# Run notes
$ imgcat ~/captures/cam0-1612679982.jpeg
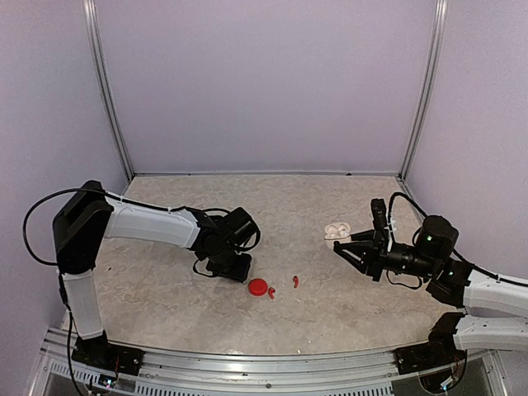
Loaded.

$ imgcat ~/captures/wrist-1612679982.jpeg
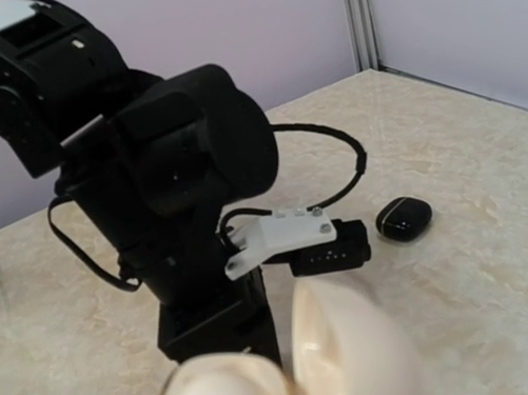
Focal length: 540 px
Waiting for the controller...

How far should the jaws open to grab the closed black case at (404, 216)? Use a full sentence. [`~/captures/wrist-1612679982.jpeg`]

The width across the closed black case at (404, 216) works out to 4.8 centimetres.

